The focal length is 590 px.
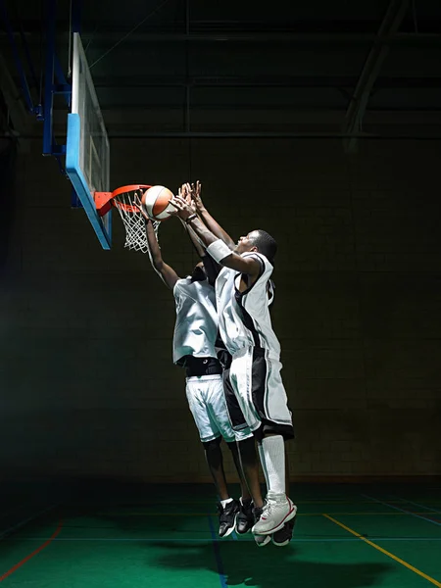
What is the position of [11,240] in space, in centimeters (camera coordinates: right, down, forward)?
(-381, -97, 1068)

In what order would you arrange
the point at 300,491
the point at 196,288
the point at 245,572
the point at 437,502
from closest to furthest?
the point at 245,572 → the point at 196,288 → the point at 437,502 → the point at 300,491

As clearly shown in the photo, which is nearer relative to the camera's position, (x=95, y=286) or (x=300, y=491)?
(x=300, y=491)

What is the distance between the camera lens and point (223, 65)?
998cm

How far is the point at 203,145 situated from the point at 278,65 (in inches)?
82.3

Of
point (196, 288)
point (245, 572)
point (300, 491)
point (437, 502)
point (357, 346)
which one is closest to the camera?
point (245, 572)

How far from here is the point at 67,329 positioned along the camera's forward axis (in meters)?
10.4

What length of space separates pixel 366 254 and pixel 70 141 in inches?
295

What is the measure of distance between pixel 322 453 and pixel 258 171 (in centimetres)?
528

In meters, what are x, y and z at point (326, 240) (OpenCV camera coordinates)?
(1.98, -0.99, 10.89)

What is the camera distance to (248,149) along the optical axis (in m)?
11.2

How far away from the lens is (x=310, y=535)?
504 cm

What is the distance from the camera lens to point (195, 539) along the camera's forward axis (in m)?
4.88

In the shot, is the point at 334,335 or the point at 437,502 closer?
the point at 437,502

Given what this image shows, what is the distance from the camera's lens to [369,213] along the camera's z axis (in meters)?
11.0

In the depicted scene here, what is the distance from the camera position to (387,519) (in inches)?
232

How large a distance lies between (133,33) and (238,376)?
736cm

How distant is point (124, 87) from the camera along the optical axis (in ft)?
34.3

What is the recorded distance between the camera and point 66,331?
10.4 metres

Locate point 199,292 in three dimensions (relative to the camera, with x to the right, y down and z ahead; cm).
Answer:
(-17, -1, 478)

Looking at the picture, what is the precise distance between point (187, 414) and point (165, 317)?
1.76 m

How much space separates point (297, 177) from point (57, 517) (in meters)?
7.45

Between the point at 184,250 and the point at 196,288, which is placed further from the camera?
the point at 184,250
